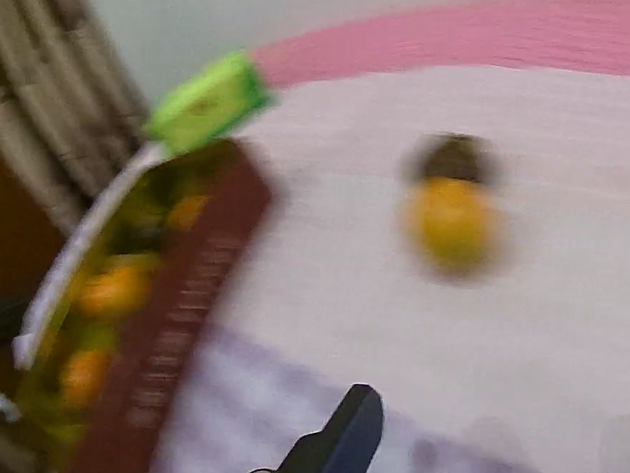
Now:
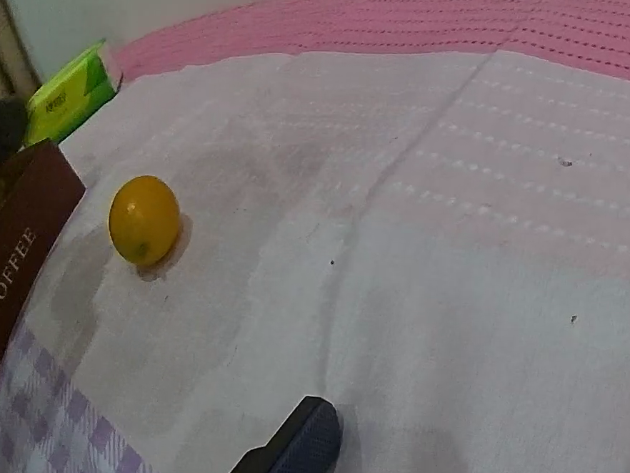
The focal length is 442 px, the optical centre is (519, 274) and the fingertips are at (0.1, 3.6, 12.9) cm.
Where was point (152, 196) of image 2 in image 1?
[468, 194]
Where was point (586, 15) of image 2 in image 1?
out of view
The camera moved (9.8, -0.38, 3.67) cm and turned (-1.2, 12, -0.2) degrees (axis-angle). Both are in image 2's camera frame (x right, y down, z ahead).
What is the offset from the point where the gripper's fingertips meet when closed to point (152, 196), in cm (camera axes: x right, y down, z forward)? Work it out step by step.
Same point in image 1: (468, 194)
Lens distortion: too large to triangulate
Depth ≈ 13.5 cm
Right of the camera ≈ -15.4 cm
Down from the camera ≈ -3.3 cm
Offset = (right, down, depth) − fingertips = (-15.4, -3.3, 13.5) − (0.1, 3.6, 12.9) = (-15.5, -6.9, 0.6) cm
Is that point where the fingertips would close? no
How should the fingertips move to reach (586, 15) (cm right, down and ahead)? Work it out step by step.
Same point in image 1: out of view, so can't triangulate
Depth ≈ 26.3 cm
Right of the camera ≈ 4.5 cm
Down from the camera ≈ -17.7 cm
Offset = (right, down, depth) − fingertips = (4.5, -17.7, 26.3) − (0.1, 3.6, 12.9) = (4.4, -21.3, 13.4) cm
Is that point where the fingertips would close? no
